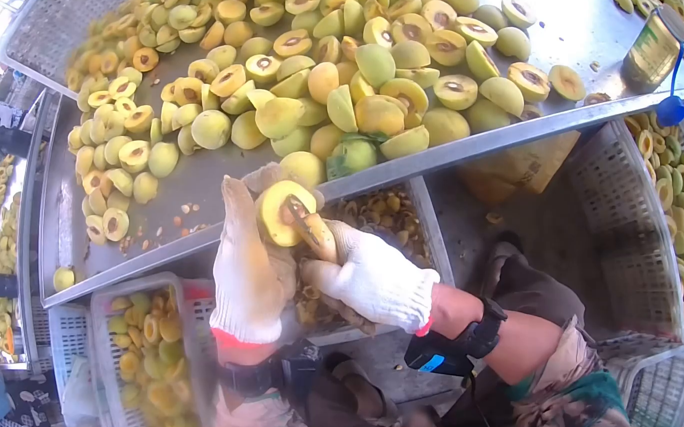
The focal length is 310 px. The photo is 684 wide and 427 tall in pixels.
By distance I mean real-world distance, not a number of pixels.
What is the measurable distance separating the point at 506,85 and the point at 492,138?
86 mm

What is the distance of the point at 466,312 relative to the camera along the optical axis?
0.727ft

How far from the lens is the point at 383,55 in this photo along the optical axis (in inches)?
13.16

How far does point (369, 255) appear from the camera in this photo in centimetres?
24.3

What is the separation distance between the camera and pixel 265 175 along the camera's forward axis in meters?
0.26

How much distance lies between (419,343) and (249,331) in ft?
0.50

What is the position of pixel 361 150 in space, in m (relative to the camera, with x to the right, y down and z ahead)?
(0.023, -0.070, 0.338)

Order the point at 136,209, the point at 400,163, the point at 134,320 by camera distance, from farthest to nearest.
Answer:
the point at 134,320
the point at 136,209
the point at 400,163

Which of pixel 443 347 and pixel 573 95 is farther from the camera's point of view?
pixel 573 95

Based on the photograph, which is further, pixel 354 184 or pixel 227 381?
pixel 354 184

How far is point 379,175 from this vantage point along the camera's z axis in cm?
31.7

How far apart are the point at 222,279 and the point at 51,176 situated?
2.399 ft

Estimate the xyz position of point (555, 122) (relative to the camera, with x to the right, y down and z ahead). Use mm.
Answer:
(251, -110, 284)

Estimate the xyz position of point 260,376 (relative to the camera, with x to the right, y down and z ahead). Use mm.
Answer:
(-71, 146, 240)

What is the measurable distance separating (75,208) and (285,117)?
1.854 feet

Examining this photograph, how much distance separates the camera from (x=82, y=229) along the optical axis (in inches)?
19.24

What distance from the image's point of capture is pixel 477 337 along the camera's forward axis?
0.726 ft

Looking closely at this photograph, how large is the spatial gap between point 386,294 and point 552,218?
658 mm

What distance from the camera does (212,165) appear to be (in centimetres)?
43.7

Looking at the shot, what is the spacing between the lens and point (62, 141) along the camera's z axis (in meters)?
0.56

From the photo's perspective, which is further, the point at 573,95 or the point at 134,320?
the point at 134,320

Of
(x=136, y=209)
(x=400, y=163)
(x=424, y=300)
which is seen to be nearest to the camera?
(x=424, y=300)

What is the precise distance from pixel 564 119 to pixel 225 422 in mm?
498
